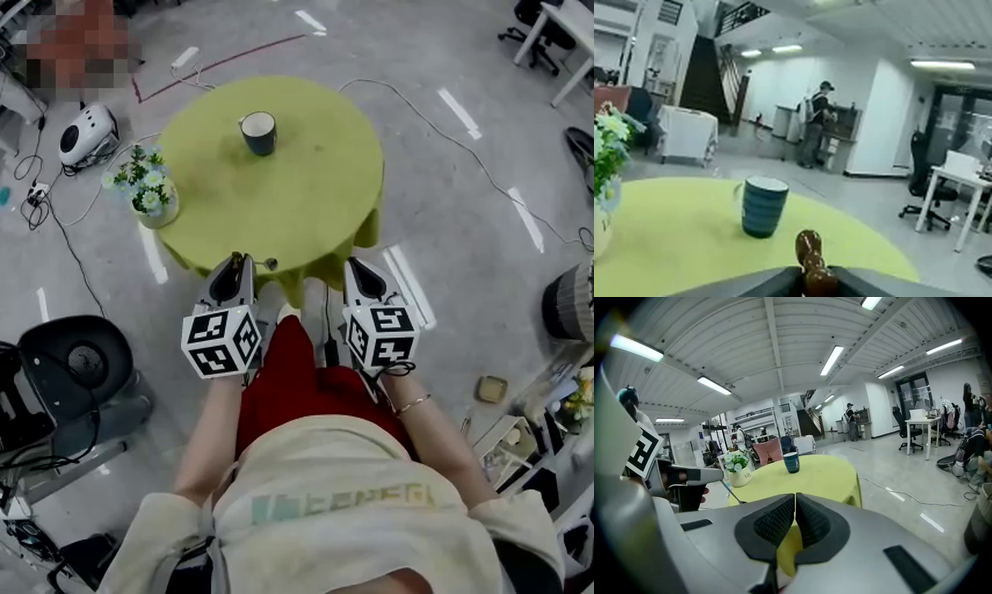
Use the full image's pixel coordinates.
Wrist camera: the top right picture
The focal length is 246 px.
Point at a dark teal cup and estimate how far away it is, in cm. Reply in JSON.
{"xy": [763, 206], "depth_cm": 40.8}
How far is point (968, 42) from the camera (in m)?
3.987
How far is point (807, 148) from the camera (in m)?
5.097
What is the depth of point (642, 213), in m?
0.375
